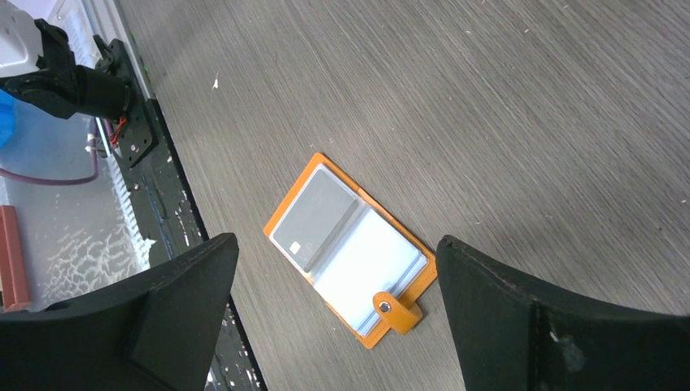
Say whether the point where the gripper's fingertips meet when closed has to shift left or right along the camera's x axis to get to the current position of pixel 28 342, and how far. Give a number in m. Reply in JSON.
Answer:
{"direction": "left", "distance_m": 0.043}

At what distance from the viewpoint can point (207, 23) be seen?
0.44 m

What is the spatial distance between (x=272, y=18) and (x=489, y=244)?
1.057ft

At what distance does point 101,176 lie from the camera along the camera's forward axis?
537mm

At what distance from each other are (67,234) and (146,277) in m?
0.63

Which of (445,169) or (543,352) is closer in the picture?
(543,352)

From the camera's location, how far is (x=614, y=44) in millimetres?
233

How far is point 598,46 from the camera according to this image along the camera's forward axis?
237 mm

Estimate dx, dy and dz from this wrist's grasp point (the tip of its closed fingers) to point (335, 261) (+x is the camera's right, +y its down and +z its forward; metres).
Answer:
(-0.002, 0.037, 0.170)

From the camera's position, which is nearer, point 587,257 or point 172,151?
point 587,257

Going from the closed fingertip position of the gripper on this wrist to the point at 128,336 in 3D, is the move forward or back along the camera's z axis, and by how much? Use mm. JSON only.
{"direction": "back", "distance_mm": 75}

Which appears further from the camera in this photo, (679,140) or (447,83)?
(447,83)

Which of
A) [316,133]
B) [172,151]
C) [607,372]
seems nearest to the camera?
[607,372]

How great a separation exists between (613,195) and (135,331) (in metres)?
0.27

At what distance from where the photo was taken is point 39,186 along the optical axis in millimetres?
642

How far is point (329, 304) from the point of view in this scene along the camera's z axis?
0.33 m

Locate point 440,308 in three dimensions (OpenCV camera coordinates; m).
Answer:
(0.080, 0.087, 0.281)

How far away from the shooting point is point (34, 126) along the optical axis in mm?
665

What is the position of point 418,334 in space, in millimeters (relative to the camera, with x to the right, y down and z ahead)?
(64, 110, 288)

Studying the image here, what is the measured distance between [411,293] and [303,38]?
0.892 feet

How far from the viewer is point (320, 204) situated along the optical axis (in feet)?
1.08

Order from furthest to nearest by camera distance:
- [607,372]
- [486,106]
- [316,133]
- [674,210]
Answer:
[316,133] > [486,106] > [674,210] > [607,372]

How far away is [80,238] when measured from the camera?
559 millimetres

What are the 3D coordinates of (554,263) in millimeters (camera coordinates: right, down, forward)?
(149, 44, 244)

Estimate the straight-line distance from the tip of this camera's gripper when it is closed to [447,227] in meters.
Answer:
0.16

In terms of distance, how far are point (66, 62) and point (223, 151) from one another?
0.21 metres

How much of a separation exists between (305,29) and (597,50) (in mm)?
256
